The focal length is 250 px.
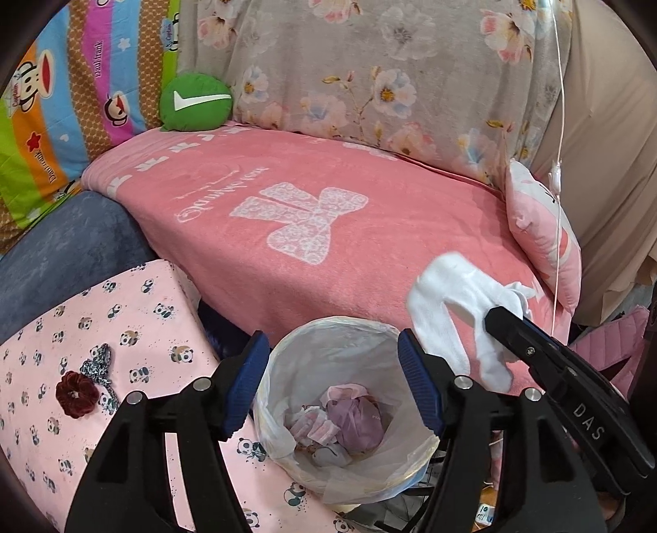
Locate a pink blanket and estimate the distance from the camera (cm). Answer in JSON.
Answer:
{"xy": [370, 230], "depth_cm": 47.8}

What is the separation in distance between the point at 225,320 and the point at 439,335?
522 millimetres

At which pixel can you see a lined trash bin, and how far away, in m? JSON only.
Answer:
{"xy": [415, 468], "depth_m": 0.211}

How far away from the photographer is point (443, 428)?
62 millimetres

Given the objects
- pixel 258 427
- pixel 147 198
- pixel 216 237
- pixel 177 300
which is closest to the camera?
pixel 258 427

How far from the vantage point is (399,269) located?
414 mm

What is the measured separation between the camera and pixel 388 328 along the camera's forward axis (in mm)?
345

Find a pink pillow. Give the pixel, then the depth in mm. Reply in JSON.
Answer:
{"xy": [542, 230], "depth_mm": 423}

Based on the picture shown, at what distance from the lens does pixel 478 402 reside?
0.065 metres

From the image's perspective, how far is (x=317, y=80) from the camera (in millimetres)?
712

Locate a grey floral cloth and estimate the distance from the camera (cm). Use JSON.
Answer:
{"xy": [370, 70], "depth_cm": 62.8}

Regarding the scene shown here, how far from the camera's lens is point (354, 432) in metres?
0.376

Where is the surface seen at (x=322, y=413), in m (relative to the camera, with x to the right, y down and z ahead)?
(-0.022, 0.265, 0.409)

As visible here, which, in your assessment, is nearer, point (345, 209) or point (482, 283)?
point (482, 283)

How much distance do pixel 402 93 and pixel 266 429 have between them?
2.943ft

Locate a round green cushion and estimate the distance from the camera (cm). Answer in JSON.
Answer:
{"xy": [196, 108], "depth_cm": 79.2}

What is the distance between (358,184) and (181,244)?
43.5 cm

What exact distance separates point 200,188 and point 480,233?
66.6 cm

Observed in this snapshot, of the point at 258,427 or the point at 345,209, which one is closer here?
the point at 258,427

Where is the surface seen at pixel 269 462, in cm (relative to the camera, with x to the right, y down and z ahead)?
(-7.1, 21.2, 20.9)

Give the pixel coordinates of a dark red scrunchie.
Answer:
(77, 395)

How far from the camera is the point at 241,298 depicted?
1.454ft

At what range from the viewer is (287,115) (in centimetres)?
87.2
